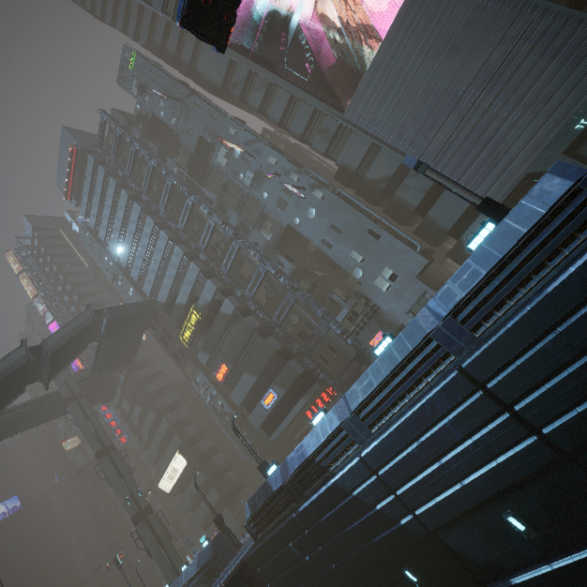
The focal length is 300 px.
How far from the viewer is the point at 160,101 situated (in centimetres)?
3539

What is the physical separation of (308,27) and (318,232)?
95.4 feet

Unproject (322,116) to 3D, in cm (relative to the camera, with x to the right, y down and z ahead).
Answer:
(255, -1571, 2674)

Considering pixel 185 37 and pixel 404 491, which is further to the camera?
pixel 185 37

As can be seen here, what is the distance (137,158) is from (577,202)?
147ft

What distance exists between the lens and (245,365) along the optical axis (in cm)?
3044

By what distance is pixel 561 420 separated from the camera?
893 cm

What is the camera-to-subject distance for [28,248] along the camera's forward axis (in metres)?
63.4

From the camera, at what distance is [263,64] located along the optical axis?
143ft

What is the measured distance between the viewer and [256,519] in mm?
18281

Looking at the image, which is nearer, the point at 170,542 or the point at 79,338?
the point at 79,338

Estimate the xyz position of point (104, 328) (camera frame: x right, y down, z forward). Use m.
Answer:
(-21.95, 4.10, 34.87)

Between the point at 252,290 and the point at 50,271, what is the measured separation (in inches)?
2086

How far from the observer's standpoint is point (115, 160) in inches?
1553

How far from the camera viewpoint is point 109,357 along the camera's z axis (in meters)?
38.4

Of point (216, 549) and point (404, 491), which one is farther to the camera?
point (216, 549)

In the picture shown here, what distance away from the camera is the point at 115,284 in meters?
44.8

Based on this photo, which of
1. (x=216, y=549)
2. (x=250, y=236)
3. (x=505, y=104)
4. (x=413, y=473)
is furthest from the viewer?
(x=250, y=236)

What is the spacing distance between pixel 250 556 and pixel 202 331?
20496 millimetres

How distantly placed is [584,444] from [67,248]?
76752 mm

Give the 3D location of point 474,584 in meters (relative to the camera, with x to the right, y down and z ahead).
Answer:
(6.84, 10.98, 11.27)

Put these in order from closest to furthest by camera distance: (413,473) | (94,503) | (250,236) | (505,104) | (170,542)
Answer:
(413,473)
(505,104)
(250,236)
(170,542)
(94,503)

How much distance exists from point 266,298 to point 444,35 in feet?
78.2
